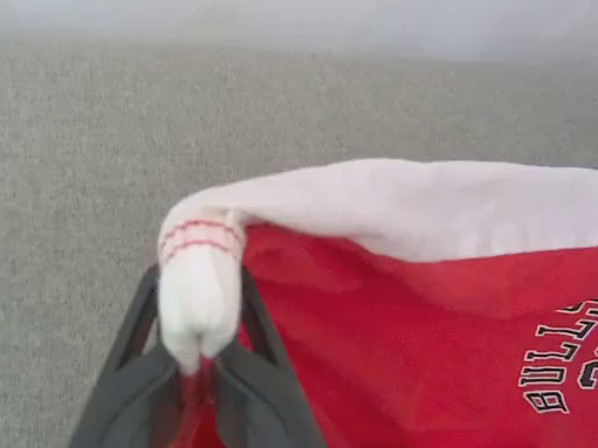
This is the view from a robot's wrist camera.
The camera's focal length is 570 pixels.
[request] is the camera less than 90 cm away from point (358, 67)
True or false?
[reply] True.
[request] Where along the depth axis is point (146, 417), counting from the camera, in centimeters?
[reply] Roughly 7.0 cm.
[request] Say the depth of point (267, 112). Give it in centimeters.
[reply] Roughly 36.9 cm.
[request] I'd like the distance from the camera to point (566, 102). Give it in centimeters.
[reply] Roughly 48.1 cm.
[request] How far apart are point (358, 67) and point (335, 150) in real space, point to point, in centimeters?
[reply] Roughly 10.0 cm.
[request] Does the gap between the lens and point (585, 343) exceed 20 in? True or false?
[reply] False.
